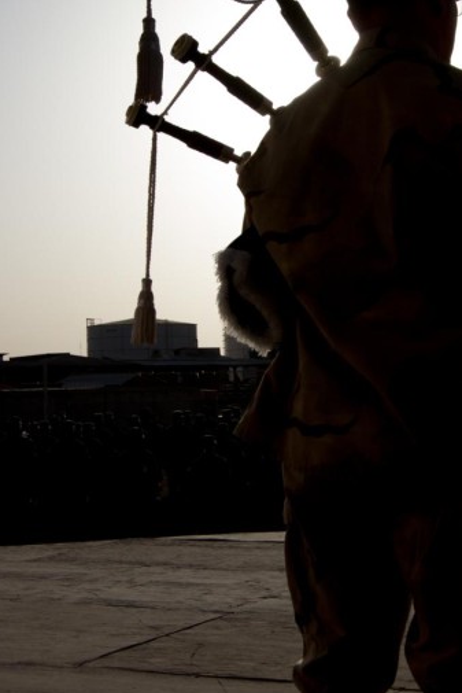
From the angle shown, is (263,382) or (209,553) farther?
(209,553)

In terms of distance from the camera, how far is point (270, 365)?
232cm

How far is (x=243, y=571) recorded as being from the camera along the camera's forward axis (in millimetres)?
7803

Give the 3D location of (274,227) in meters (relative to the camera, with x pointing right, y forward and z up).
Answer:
(0.07, 2.24, 0.20)

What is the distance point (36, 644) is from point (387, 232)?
395cm

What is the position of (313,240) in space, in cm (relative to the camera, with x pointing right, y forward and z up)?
(14, 217, 17)

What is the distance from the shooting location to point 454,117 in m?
2.08

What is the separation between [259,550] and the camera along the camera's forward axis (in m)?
8.80

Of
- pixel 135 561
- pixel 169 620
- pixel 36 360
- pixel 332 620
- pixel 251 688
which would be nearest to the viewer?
pixel 332 620

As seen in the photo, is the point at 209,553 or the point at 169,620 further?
the point at 209,553

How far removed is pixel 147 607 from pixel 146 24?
4140 mm

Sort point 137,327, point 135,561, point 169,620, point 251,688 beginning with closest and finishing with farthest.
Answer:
point 137,327 < point 251,688 < point 169,620 < point 135,561

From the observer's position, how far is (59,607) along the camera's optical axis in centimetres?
666

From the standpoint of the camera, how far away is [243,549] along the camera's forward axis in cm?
892

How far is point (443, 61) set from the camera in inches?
88.5

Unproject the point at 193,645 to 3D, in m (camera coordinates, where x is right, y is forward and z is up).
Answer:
(-0.15, 5.43, -1.23)

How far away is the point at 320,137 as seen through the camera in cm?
218

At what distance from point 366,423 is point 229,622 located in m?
4.06

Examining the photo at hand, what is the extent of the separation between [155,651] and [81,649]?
321mm

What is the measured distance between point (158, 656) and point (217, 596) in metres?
1.63

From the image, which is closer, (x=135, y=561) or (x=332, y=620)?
(x=332, y=620)

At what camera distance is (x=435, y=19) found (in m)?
2.23

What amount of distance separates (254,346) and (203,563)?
19.7 feet
